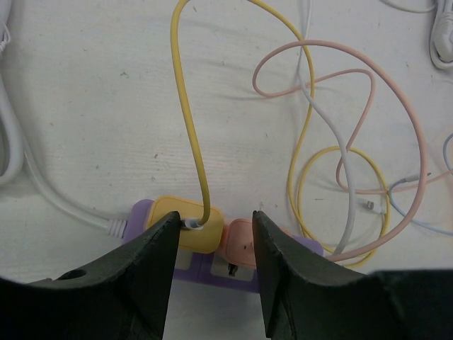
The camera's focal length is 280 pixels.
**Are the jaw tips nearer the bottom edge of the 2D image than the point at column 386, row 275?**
No.

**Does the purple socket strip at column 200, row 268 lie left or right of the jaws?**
I'm going with left.

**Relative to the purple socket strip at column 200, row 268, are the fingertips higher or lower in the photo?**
In the photo, the fingertips appear higher than the purple socket strip at column 200, row 268.

